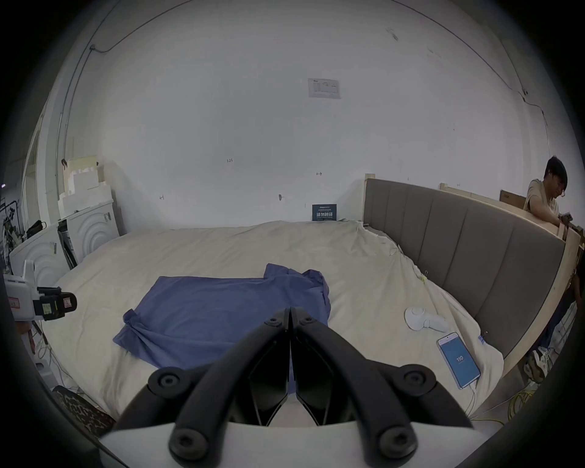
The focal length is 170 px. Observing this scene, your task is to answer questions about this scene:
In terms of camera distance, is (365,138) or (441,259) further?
(365,138)

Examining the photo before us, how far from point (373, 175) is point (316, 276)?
2.926ft

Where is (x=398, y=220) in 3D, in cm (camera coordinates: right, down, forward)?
(48.2, -6.4, 69.0)

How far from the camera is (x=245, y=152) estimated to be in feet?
3.516

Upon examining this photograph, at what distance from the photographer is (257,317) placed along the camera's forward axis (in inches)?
16.34

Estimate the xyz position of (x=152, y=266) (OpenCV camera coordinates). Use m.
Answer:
(-0.653, 0.147, 0.625)

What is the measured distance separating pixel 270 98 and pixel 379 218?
1052 mm

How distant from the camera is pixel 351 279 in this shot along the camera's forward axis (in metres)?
0.537

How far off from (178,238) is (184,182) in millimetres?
452

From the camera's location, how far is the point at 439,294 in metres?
0.372

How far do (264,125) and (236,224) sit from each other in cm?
73.9

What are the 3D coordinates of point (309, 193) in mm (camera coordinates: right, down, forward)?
(114, -284, 1186)

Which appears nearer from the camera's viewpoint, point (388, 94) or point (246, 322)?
point (246, 322)

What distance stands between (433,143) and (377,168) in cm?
67.0

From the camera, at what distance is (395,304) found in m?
0.403

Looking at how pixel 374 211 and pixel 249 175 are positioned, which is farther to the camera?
pixel 249 175

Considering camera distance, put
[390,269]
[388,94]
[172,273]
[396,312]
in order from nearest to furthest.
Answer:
[396,312] < [390,269] < [172,273] < [388,94]

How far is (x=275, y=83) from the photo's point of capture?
2.937 feet

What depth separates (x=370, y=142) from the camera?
3.479 ft

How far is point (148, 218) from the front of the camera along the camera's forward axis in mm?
1190

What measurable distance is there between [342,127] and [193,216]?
1.283m

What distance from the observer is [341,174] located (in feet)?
3.748

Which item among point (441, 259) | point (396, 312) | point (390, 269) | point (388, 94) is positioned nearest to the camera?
point (396, 312)
